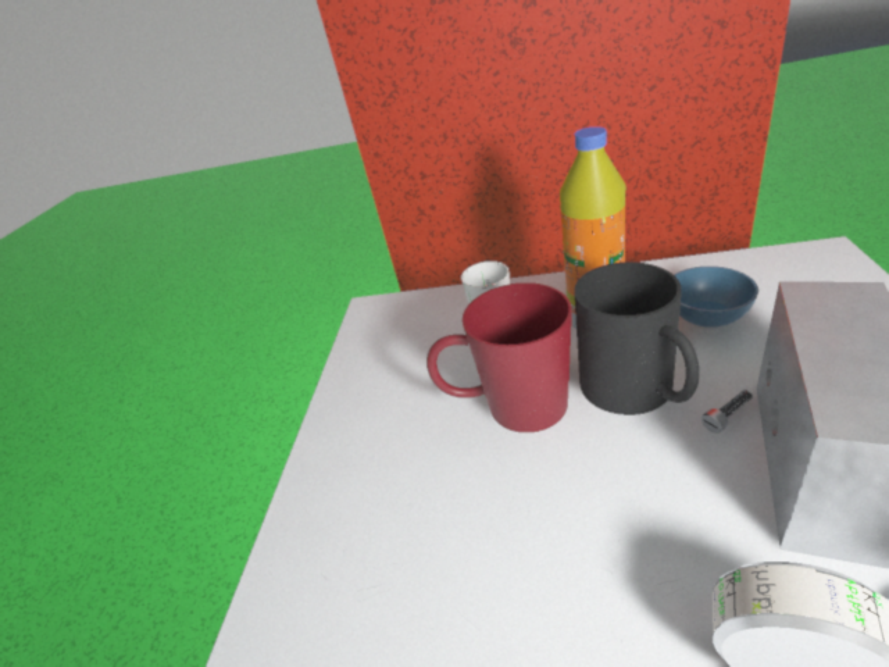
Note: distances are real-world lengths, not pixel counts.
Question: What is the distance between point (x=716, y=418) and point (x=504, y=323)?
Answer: Around 20 cm

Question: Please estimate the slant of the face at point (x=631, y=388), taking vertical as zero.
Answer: Around 0 degrees

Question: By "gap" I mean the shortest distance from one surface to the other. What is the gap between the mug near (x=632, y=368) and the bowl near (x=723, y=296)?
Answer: Around 5 cm

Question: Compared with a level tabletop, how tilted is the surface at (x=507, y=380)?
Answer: Around 85 degrees

